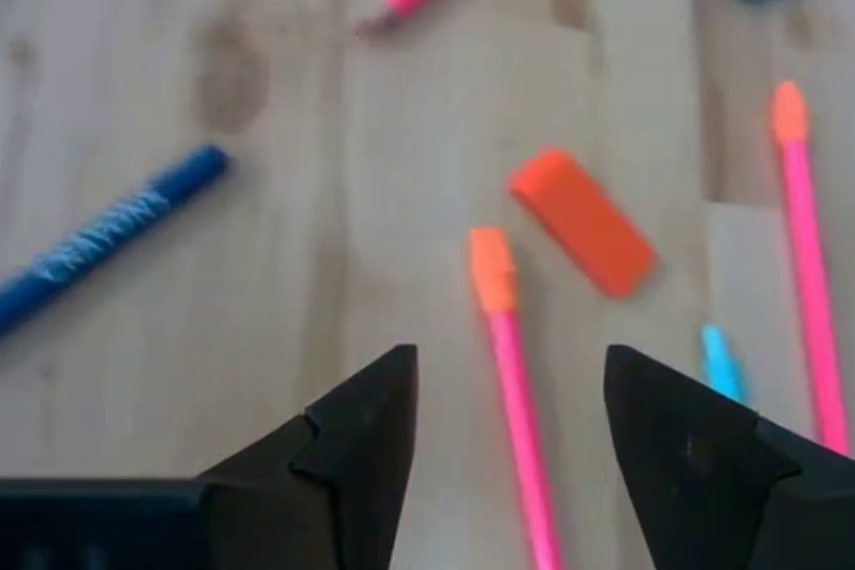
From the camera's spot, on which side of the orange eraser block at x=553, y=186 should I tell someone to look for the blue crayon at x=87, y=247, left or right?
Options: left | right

left

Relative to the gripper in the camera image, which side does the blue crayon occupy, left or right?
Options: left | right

left

